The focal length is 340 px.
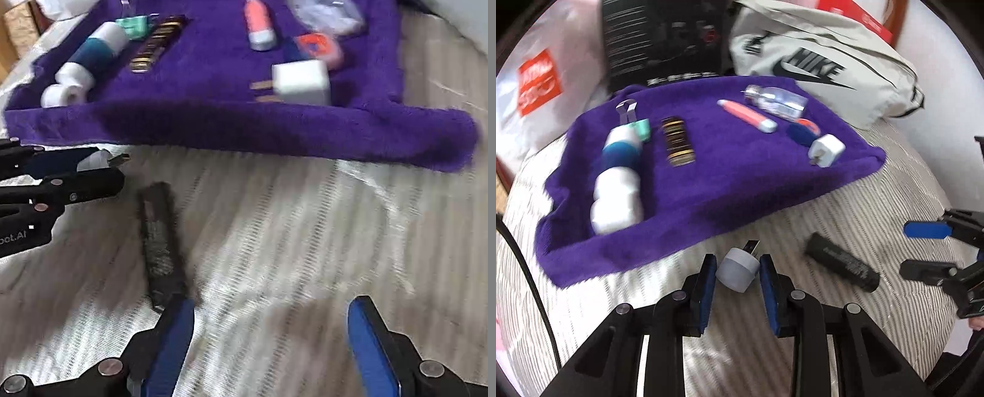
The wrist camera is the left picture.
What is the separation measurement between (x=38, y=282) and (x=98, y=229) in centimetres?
5.9

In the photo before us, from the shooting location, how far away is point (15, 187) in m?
0.152

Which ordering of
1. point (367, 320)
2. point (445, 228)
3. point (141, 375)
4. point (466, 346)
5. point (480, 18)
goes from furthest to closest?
point (480, 18)
point (445, 228)
point (466, 346)
point (367, 320)
point (141, 375)

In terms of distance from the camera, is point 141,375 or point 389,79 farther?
point 389,79

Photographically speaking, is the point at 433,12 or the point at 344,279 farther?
the point at 433,12

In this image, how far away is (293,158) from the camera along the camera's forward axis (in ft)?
0.628

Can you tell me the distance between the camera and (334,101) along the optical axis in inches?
7.91

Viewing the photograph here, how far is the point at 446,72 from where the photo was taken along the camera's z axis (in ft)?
0.657

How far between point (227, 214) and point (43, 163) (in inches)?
5.22

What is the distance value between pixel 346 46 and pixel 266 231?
154 mm

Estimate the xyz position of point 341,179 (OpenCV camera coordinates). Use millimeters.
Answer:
(53, -11, 178)

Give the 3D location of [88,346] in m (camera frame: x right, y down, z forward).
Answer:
(-0.090, 0.081, 0.163)

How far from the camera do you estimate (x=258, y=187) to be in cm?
18.9

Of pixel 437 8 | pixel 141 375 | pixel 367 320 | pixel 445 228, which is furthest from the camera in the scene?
pixel 437 8

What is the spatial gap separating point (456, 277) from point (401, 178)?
2.42 inches

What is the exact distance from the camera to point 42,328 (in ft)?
0.578

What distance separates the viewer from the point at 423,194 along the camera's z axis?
0.528 ft

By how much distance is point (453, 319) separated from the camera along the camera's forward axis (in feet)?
0.415

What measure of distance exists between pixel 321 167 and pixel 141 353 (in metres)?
0.138

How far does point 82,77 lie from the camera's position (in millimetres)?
258

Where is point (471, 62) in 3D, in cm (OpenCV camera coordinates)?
(17.0, -10.7, 20.0)

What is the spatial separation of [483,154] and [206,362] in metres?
0.192

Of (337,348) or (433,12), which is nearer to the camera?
(337,348)
